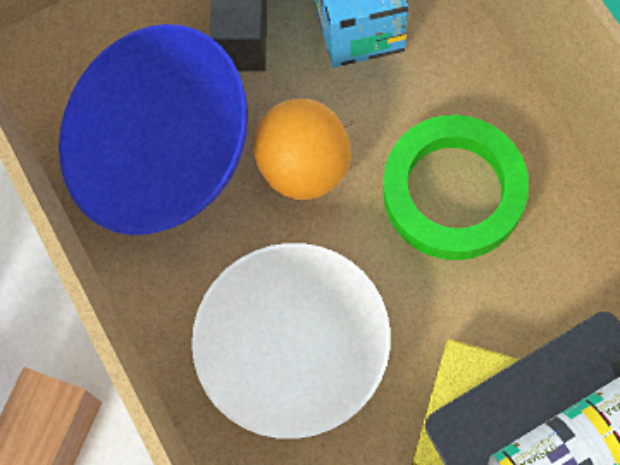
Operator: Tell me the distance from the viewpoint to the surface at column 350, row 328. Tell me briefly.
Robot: Estimated at 84.1 cm.
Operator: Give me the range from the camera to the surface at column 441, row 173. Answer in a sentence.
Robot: It's 88.6 cm away.
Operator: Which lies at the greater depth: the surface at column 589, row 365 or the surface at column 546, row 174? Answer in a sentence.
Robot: The surface at column 546, row 174 is further.
